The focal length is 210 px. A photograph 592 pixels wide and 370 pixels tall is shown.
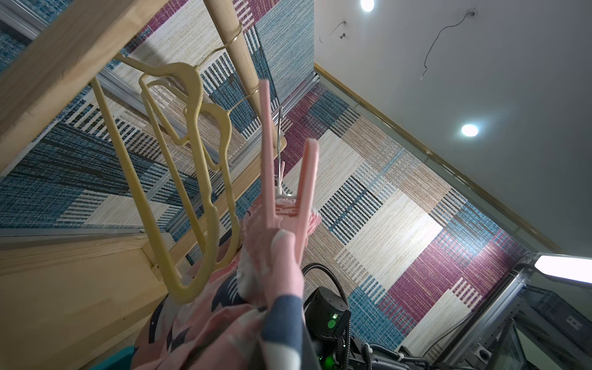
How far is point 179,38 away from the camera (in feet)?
1.513

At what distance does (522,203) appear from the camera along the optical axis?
1.664 meters

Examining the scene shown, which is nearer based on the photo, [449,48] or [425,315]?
[425,315]

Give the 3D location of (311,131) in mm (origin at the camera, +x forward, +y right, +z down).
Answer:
(862, 104, -186)

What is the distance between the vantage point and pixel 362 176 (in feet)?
2.608

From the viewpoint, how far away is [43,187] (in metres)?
0.466

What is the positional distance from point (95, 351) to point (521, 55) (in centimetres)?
192.9

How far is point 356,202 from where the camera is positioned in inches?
30.73

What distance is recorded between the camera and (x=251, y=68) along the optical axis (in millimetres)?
311

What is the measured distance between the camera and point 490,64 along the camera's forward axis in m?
1.189

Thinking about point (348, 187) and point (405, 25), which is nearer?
point (348, 187)

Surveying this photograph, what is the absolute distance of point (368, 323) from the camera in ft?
2.314

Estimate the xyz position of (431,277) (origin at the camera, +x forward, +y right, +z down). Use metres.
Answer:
(0.704, 0.496, 0.311)

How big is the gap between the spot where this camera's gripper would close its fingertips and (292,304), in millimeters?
22

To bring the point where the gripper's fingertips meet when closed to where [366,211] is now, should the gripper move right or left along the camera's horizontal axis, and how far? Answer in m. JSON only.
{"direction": "right", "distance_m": 0.298}

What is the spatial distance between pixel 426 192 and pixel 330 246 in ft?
1.290

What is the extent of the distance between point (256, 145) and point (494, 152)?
1.815 m

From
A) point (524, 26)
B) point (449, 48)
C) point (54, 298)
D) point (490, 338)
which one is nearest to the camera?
point (54, 298)

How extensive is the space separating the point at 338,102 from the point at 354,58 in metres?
1.349

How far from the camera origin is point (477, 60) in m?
1.221

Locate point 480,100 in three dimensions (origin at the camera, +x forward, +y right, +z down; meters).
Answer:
(1.371, 1.287, -0.487)

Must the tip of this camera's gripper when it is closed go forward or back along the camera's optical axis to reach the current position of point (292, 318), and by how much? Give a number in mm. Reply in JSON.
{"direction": "back", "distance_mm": 26}

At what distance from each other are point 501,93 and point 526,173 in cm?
64.9

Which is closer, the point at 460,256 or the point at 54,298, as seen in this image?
the point at 54,298

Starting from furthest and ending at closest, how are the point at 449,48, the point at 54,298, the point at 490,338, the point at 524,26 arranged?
1. the point at 449,48
2. the point at 524,26
3. the point at 490,338
4. the point at 54,298

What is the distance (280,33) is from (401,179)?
24.74 inches

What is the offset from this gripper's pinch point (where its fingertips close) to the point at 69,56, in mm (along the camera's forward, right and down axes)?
(44, -147, -128)
